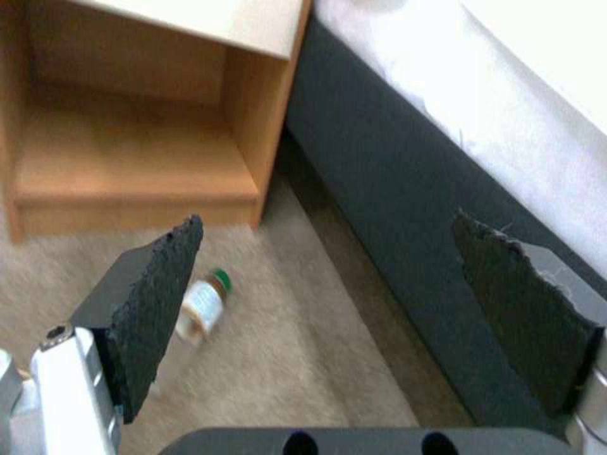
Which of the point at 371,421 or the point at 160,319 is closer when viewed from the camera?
the point at 160,319

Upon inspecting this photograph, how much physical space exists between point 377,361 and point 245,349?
9.84 inches

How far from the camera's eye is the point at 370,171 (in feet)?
1.356

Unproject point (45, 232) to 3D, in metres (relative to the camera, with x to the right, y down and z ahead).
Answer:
(-0.408, 0.006, 0.479)

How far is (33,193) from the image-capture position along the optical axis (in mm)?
441

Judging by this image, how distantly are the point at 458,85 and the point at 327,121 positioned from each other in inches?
8.66

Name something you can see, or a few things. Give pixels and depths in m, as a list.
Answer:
- small bottle [202,306]: 0.455 m

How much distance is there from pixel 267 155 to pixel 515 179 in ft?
1.429

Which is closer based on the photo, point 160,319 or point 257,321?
point 160,319

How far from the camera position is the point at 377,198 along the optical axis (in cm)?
41.1

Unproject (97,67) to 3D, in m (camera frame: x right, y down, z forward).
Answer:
(-0.437, -0.255, 0.645)

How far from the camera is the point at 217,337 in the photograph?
0.481 meters

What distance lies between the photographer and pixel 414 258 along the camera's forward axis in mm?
378

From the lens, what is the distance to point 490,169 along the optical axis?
0.912 feet

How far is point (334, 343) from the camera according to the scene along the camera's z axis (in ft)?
1.842

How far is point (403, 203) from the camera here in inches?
14.85

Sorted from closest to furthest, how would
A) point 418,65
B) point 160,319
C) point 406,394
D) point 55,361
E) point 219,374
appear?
1. point 55,361
2. point 160,319
3. point 418,65
4. point 219,374
5. point 406,394

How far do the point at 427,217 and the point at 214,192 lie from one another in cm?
39.2
